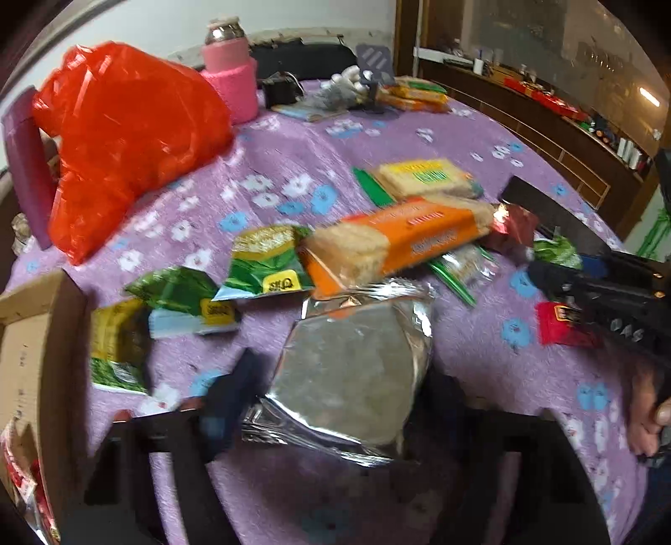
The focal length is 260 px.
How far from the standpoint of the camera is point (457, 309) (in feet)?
0.462

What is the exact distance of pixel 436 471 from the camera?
8.8 centimetres

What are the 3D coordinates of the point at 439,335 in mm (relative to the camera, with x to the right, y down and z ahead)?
(57, 29, 131)

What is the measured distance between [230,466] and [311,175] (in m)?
0.220

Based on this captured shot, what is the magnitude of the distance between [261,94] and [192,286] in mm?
472

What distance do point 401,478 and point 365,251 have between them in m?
0.108

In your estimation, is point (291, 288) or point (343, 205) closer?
point (291, 288)

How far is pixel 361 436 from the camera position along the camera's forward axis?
75 millimetres

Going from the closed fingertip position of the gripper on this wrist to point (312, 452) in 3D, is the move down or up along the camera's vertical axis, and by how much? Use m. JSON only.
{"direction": "down", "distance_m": 0.041}

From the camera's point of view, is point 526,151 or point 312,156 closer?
point 312,156

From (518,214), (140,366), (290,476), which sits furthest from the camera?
(518,214)

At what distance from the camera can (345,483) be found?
8.8 cm

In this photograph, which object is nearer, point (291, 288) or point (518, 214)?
point (291, 288)

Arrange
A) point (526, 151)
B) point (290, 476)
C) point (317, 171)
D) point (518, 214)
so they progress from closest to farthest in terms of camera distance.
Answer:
point (290, 476), point (518, 214), point (317, 171), point (526, 151)

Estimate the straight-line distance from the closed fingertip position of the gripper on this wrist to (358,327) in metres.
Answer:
0.038

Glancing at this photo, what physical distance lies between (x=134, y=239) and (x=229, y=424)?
194mm

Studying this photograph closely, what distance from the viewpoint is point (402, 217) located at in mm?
138

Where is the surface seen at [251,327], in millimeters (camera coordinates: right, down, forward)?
(-45, 24, 133)

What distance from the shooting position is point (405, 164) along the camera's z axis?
0.674 feet

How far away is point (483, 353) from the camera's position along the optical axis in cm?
12.4

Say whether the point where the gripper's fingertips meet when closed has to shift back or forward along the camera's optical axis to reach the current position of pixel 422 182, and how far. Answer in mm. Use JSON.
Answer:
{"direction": "forward", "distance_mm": 57}

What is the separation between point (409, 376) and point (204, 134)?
289 mm

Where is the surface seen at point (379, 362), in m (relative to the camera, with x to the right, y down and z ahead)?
(0.016, 0.029, 0.090)

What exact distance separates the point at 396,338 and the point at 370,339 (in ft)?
0.033

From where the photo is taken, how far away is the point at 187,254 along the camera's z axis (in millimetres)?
163

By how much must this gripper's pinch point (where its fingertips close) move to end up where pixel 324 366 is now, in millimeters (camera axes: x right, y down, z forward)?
(-4, -4, -39)

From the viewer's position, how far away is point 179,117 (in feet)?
0.625
